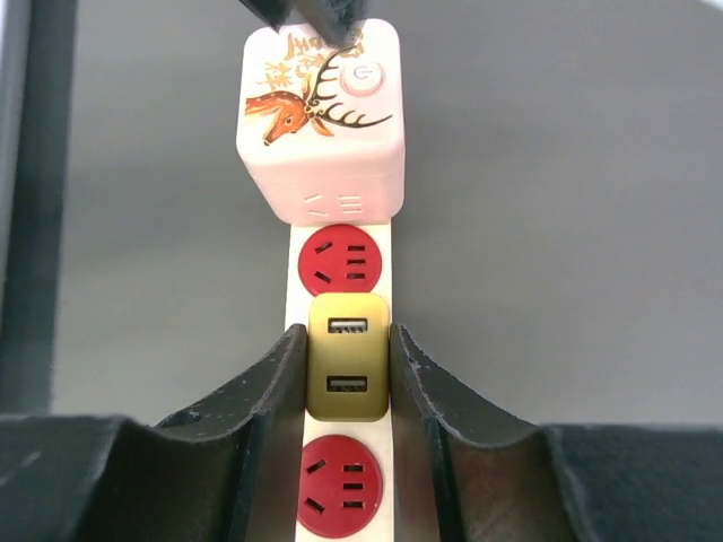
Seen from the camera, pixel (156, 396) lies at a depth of 20.8 centimeters.
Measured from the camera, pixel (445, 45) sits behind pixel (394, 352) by 14.4 centimeters.
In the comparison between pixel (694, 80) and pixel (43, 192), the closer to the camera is pixel (43, 192).
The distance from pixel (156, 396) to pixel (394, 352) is 14.1 centimeters.
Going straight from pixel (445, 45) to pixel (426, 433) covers 25.8 centimeters.
